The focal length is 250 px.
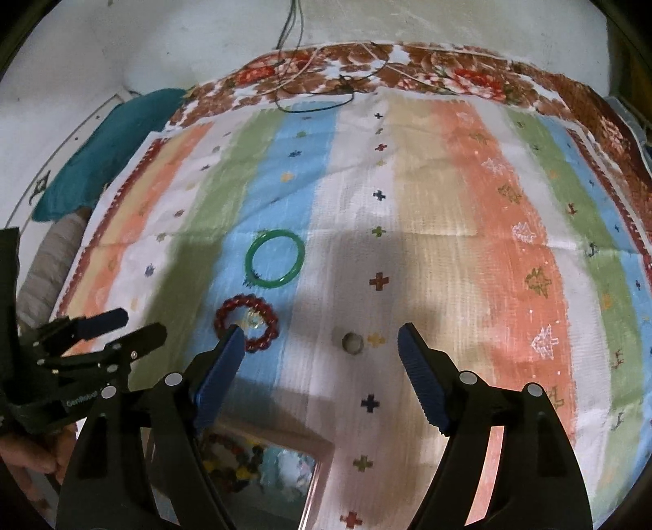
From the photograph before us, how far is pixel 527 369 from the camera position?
0.550 feet

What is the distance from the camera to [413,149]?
34.1 cm

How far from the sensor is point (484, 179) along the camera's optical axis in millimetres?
289

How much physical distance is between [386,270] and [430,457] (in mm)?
183

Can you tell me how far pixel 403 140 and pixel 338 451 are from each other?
42.1 cm

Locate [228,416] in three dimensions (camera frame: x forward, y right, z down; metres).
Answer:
(0.199, -0.094, 0.145)

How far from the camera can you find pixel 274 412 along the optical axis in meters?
0.20

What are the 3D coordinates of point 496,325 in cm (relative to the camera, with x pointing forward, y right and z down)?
(19.8, 16.7, 5.7)

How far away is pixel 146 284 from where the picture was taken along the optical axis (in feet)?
0.99

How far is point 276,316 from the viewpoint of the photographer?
24.6cm

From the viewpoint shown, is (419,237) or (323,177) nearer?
(419,237)

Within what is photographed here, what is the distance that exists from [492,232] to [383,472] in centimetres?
27.2

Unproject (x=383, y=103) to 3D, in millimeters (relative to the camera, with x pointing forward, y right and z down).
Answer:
(425, 119, -333)

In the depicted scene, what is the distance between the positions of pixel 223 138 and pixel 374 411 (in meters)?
0.57

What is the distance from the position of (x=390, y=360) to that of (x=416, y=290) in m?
0.07

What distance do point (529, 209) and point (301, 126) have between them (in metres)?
0.42

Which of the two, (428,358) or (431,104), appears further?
(431,104)

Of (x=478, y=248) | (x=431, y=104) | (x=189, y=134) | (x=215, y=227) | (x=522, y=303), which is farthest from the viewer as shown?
(x=189, y=134)

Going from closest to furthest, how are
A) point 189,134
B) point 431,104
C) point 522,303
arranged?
point 522,303 → point 431,104 → point 189,134

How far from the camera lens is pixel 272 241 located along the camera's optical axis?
0.30m

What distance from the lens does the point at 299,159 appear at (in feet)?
1.23

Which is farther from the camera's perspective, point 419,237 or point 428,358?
point 419,237

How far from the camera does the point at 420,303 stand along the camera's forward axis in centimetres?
22.3
